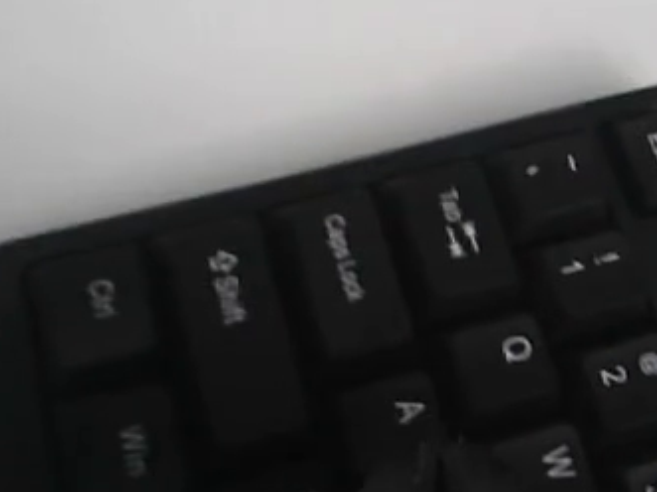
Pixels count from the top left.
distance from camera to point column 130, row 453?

Approx. 5.8 in

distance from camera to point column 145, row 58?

Approx. 7.8 in

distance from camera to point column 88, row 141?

Approx. 7.5 in

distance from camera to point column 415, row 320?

Approx. 6.1 in

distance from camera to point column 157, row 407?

Approx. 5.9 in

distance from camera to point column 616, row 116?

Approx. 6.7 in

